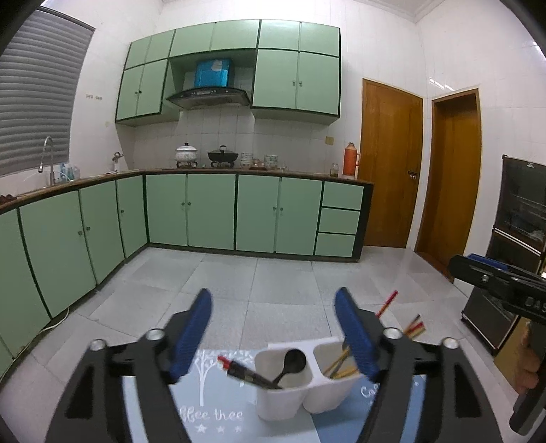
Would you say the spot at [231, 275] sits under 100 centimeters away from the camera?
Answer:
No.
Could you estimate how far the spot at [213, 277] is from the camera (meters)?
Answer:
1.585 meters.
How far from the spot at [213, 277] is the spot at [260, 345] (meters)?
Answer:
Somewhere around 0.754 meters.
